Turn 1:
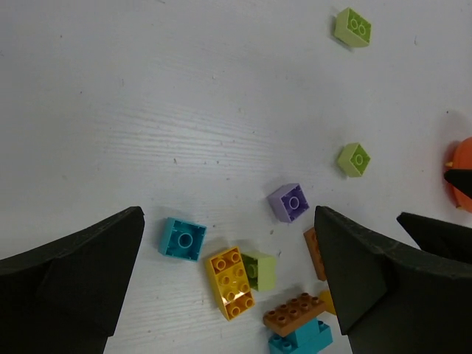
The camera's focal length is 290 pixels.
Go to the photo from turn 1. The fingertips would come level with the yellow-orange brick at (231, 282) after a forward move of 0.014 m.
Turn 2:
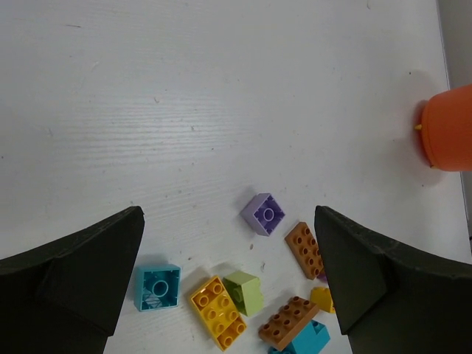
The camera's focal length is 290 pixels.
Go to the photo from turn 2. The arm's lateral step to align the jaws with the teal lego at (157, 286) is 0.059 m left.
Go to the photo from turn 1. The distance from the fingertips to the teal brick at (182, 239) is 0.115 m.
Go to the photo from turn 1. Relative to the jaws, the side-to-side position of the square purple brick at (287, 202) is 0.058 m right.
